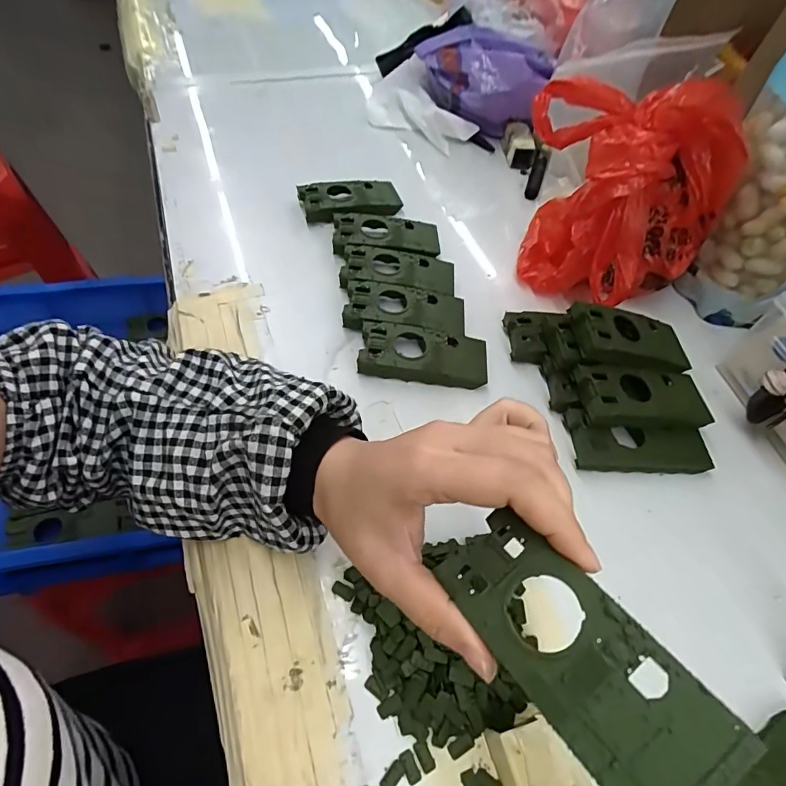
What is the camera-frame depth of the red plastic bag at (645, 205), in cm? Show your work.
Opposite edges: (534, 133), (743, 133)
Physical size across the view ~ 17.6 cm
Size in the image = 743 - 534 = 209 px
Focal length ~ 470 px
Distance from the camera = focal length * physical size / size in the image = 470 * 17.6 / 209 = 39.6 cm
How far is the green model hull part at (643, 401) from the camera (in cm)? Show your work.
Opposite edges: (578, 394), (703, 399)
Physical size across the view ~ 9.6 cm
Size in the image = sqrt((703 - 578)**2 + (399 - 394)**2) = 125 px
Distance from the camera = focal length * physical size / size in the image = 470 * 9.6 / 125 = 36.1 cm
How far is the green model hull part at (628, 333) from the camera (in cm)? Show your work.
Opposite edges: (567, 311), (690, 367)
Physical size across the view ~ 10.7 cm
Size in the image = sqrt((690 - 567)**2 + (367 - 311)**2) = 135 px
Distance from the camera = focal length * physical size / size in the image = 470 * 10.7 / 135 = 37.3 cm
